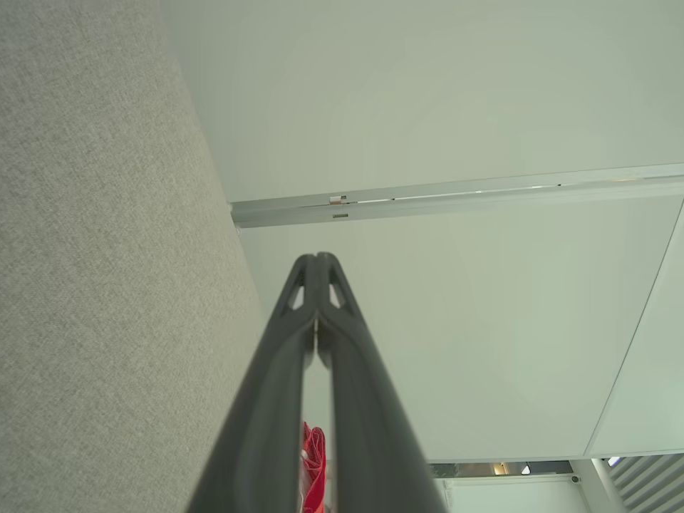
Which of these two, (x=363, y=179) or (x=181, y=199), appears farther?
(x=363, y=179)

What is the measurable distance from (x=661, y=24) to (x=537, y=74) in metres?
0.190

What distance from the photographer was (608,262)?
799mm

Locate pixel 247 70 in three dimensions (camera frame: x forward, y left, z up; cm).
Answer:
(60.2, 17.0, 34.0)

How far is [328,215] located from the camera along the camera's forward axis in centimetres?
77.4

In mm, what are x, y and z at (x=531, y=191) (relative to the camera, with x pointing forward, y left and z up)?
(726, -376, 131)

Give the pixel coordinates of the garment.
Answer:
(313, 467)

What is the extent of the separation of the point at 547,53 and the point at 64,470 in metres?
0.785

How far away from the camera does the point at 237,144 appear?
686 mm

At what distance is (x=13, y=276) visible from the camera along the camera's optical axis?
129mm

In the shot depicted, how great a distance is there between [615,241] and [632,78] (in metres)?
0.326

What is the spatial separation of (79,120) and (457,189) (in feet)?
2.223

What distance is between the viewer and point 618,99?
629 mm

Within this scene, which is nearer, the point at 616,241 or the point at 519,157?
the point at 519,157

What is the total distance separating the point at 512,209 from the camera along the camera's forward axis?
0.748m

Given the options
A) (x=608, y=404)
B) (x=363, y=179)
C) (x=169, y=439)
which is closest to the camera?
(x=169, y=439)

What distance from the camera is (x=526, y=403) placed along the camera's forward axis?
1.064 m

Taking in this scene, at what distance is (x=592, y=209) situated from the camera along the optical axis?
2.423 ft
